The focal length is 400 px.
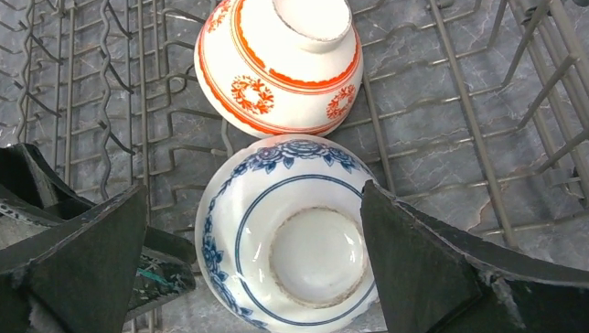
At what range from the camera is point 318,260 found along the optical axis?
0.186 meters

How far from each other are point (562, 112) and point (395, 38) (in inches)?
4.47

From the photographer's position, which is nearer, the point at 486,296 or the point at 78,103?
the point at 486,296

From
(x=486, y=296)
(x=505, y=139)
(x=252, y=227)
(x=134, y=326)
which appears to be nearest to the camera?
(x=486, y=296)

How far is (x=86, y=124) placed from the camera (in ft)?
1.160

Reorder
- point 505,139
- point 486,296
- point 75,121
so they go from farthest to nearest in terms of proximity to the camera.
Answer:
point 75,121 → point 505,139 → point 486,296

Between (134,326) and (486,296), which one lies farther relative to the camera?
(134,326)

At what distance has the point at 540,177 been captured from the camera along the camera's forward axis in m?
0.244

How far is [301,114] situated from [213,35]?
0.071 meters

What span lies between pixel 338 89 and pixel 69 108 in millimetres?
271

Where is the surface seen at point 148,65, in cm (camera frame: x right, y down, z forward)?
(-13.5, -9.3, 34.9)

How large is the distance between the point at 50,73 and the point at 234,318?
31.2 centimetres

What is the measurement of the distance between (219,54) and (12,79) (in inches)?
12.61

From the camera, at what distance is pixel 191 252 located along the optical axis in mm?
229

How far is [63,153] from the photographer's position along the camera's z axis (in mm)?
353

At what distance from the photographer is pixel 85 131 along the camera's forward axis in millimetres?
350

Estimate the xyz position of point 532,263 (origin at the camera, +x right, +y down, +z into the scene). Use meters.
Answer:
(0.047, 0.019, 0.083)

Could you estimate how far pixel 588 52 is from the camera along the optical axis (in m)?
0.254

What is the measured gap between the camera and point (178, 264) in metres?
0.181

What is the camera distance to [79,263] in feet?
0.289

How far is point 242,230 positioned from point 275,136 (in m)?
0.060

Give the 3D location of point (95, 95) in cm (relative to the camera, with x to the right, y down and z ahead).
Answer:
(-19.1, -6.8, 35.9)

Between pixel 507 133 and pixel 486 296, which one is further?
pixel 507 133
